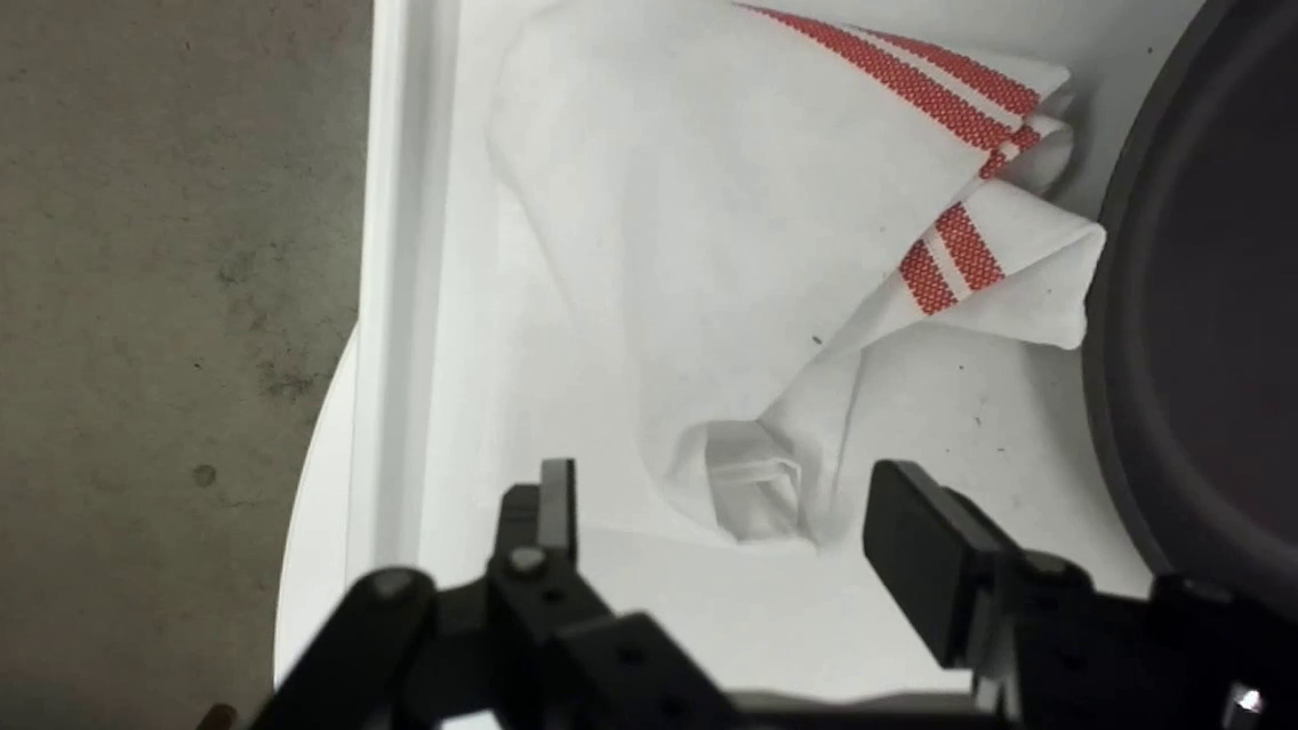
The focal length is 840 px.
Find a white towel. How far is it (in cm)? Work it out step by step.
Location: (711, 203)
Opposite edges: (535, 233), (1080, 338)
Span in the image = sqrt((1080 - 535)^2 + (338 - 233)^2) = 555 px
Actual span: about 19.4 cm
Distance = focal length * actual span / span in the image = 840 * 19.4 / 555 = 29.4 cm
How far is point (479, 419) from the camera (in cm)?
35.5
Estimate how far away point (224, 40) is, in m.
1.005
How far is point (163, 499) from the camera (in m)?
1.182
